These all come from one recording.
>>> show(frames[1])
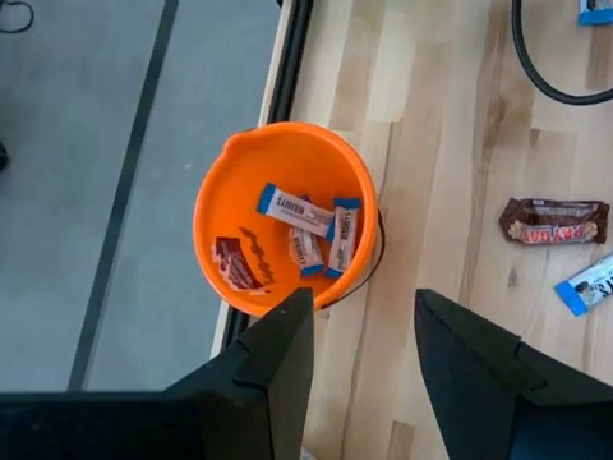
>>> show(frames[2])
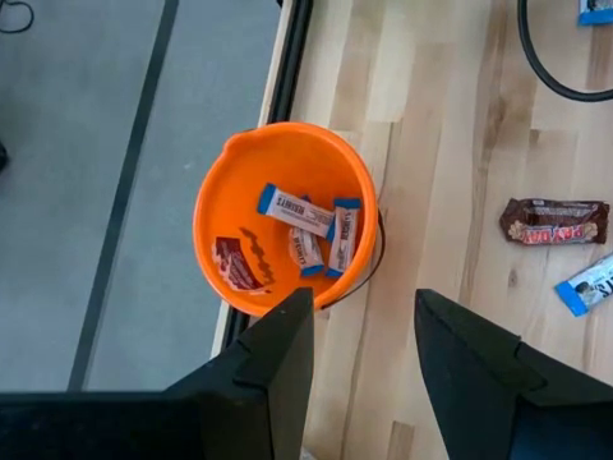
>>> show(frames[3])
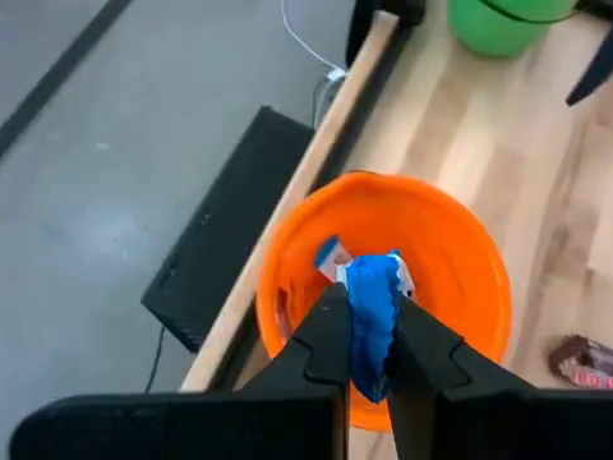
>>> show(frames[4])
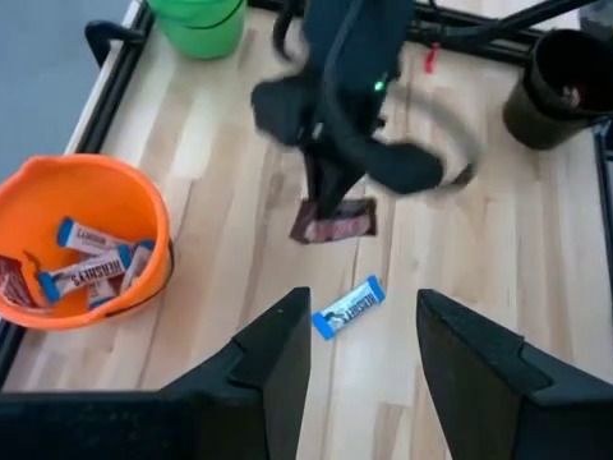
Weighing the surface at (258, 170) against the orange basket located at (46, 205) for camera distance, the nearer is the orange basket located at (46, 205).
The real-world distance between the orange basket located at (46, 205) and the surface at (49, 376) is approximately 18.7 cm.
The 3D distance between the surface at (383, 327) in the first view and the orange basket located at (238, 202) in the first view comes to 20.0 cm.
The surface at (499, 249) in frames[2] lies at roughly 40.4 cm from the camera.
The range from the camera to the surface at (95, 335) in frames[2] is 165.9 cm.
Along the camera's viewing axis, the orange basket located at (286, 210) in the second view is 44.3 cm out.
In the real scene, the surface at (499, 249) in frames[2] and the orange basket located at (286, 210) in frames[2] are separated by 22.2 cm, point to point.
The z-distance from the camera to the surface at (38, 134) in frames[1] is 193.5 cm.
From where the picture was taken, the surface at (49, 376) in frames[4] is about 46.0 cm away.
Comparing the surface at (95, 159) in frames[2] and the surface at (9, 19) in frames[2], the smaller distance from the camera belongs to the surface at (95, 159) in frames[2].
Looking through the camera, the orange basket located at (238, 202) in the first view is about 41.5 cm away.
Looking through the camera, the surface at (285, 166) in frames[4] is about 57.8 cm away.
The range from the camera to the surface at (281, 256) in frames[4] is 53.1 cm.
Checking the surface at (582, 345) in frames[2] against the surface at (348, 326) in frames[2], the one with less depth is the surface at (582, 345) in frames[2].
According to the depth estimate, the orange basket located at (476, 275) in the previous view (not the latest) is 29.1 cm from the camera.
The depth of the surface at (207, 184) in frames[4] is 55.8 cm.
